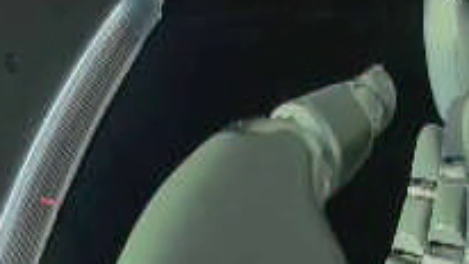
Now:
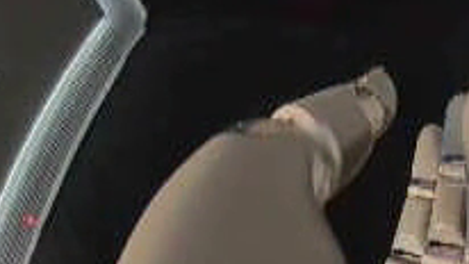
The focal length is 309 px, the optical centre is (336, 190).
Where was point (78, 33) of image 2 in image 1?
[96, 17]
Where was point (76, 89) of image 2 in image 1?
[93, 73]
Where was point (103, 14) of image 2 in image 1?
out of view
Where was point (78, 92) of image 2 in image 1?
[95, 75]
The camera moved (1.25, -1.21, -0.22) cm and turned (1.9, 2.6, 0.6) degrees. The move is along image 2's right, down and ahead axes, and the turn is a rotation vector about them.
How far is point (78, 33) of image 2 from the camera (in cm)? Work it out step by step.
In image 1: (96, 17)
Lens distortion: too large to triangulate
Depth by eye: about 81.5 cm
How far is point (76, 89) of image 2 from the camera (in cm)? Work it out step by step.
In image 1: (93, 73)
Lens distortion: too large to triangulate
Depth by eye: about 83.3 cm
